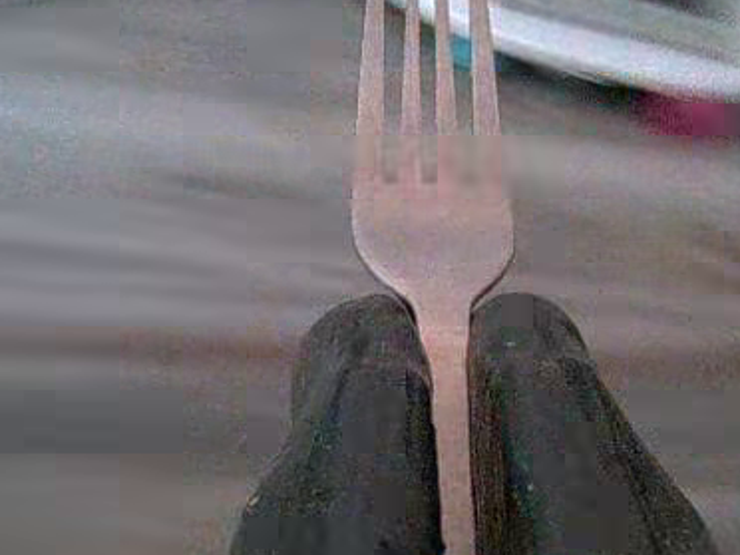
What's the front-to-back distance from the point at <46, 223> to the point at <561, 78>, relative to the camera? -> That's about 18.9cm.
Which one is more distant from the lens: the fork @ <432, 231> or the point at <651, 114>? -> The point at <651, 114> is the more distant one.
Hey, which is nearer the camera, the point at <317, 468> or the point at <267, 215>? -> The point at <317, 468>, it seems.
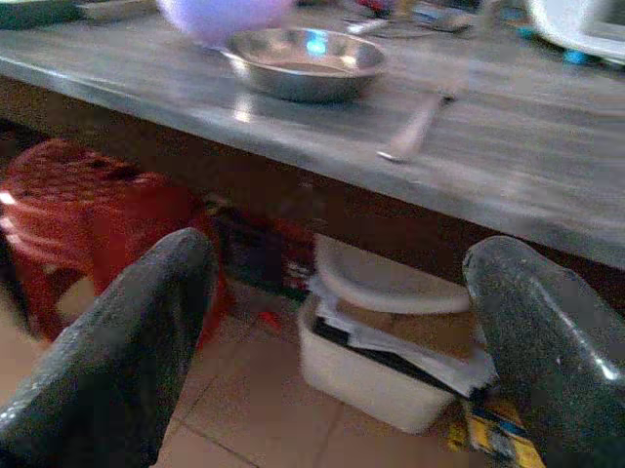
What's the front-to-back distance from the point at <569, 218> to the spoon @ <416, 127>, relative to the camera? -> That's about 7.8cm.
Which one is more distant from the lens: the point at <232, 154> or the point at <105, 292>? -> The point at <232, 154> is the more distant one.
Hey, which is nearer the camera, the point at <549, 427> or the point at <330, 189>? -> The point at <549, 427>, it seems.
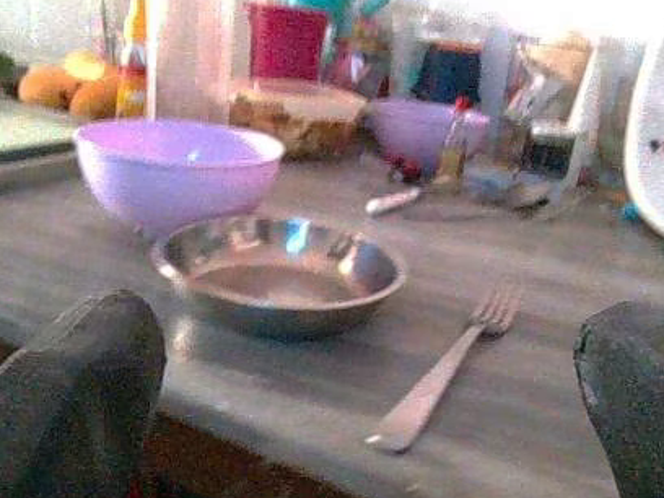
What's the front-to-back distance from the point at <436, 477> to the shallow steel bowl @ <280, 272>, relative to the camera? -> That's about 14.7cm.
Which one is more distant from the lens: the fork @ <443, 370> or the point at <471, 181>? -> The point at <471, 181> is the more distant one.
Hey, which is nearer the camera, the point at <575, 34> or the point at <113, 243>? -> The point at <113, 243>, it seems.
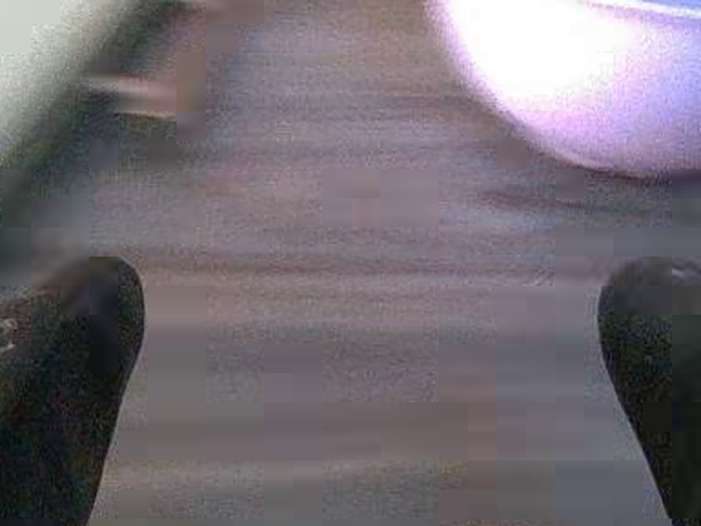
What's the front-to-back distance from the point at <683, 514> to the lilac bowl @ <652, 13>, relative to the camera? -> That's about 9.2cm.
Which one is more distant from the lens: the point at <698, 410> or the point at <345, 195>? -> The point at <345, 195> is the more distant one.
Hey, which is nearer the camera, the point at <253, 315> or the point at <661, 313>? -> The point at <661, 313>, it seems.
